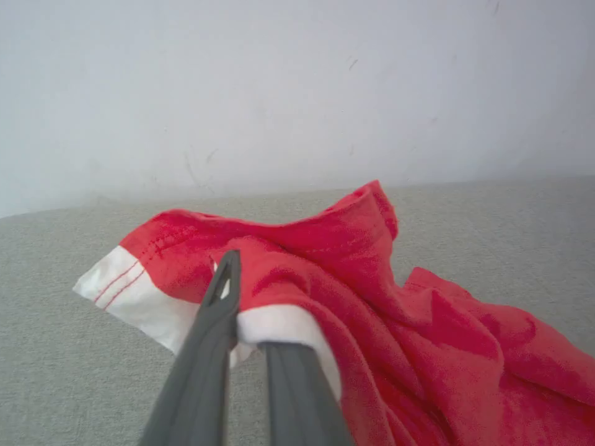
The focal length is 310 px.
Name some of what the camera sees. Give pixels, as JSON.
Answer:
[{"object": "garment", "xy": [419, 346]}]

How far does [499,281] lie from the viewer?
0.314m

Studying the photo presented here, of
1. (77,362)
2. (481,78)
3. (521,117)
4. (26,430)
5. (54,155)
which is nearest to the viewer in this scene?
(26,430)

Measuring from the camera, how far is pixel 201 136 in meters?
0.444

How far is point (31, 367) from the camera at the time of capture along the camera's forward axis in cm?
20.0

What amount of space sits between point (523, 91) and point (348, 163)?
28.7 cm

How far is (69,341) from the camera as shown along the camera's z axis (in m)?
0.217

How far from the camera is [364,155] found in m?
0.529

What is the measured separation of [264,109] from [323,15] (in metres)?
0.137

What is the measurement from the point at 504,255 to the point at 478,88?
0.280m

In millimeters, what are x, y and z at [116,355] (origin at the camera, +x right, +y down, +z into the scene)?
(-134, 99, 213)

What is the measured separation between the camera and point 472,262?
1.088ft

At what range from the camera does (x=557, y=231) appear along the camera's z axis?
39.7 cm

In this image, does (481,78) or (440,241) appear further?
(481,78)

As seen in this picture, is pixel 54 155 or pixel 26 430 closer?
pixel 26 430

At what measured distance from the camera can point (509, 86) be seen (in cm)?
49.5

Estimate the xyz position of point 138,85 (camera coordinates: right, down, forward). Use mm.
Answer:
(-209, -183, 375)

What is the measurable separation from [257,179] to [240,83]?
16.2 cm
